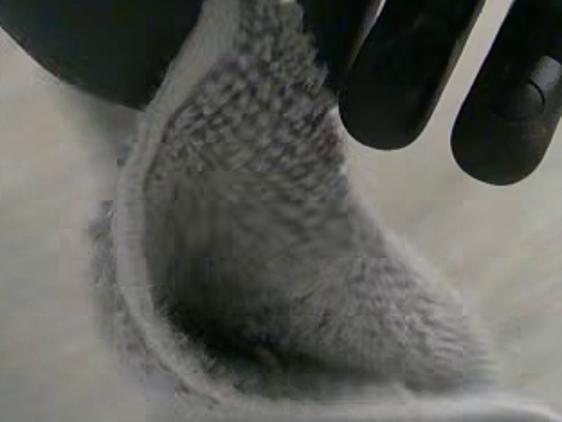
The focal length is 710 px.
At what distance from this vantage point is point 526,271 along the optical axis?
60.0 cm

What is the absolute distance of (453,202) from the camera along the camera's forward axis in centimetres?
63.6

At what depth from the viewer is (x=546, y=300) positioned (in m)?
0.59

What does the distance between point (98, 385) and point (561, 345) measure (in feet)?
1.33

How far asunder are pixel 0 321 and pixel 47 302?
0.172 feet

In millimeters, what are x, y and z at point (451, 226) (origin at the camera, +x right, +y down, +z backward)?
(151, 13, -629)

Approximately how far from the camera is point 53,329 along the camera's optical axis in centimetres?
69.0

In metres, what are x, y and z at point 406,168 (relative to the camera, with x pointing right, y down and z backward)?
(0.116, -0.040, -0.657)

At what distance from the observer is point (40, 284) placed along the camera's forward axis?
0.71m

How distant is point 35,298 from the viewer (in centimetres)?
70.6

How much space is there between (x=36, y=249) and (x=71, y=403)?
0.16 meters

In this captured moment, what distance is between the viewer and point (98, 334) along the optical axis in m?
0.68

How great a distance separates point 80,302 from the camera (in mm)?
692

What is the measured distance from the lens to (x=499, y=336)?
0.59m

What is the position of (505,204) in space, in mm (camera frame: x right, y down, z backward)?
(197, -6, -624)

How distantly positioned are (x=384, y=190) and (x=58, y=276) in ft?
1.08
